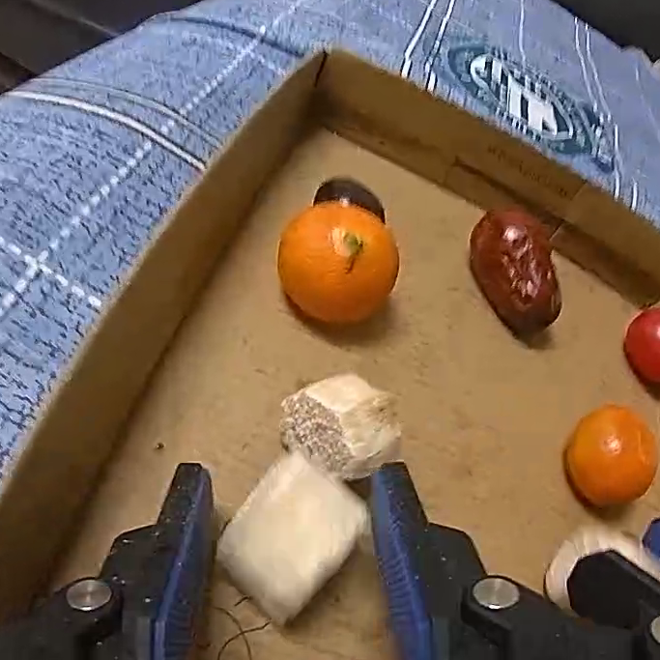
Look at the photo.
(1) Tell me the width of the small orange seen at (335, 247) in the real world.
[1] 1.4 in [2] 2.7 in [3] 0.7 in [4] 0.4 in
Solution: [1] 1.4 in
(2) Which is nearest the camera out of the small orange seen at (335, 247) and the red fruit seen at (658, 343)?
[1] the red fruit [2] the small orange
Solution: [2] the small orange
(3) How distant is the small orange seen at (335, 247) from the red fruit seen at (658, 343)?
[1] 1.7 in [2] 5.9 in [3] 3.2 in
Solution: [2] 5.9 in
